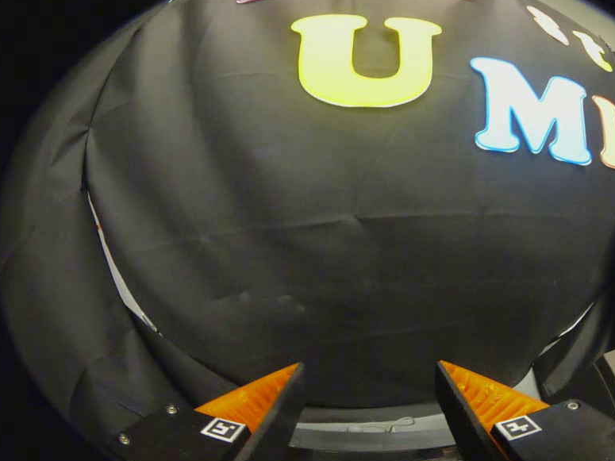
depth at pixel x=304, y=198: 57.1 cm
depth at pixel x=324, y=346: 69.1 cm
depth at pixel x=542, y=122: 40.6 cm
